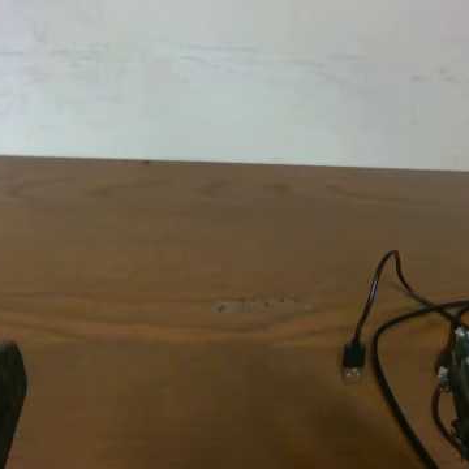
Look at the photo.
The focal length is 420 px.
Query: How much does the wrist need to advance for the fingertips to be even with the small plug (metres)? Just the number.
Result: 0.185
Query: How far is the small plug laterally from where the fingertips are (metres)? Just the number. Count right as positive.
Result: 0.096
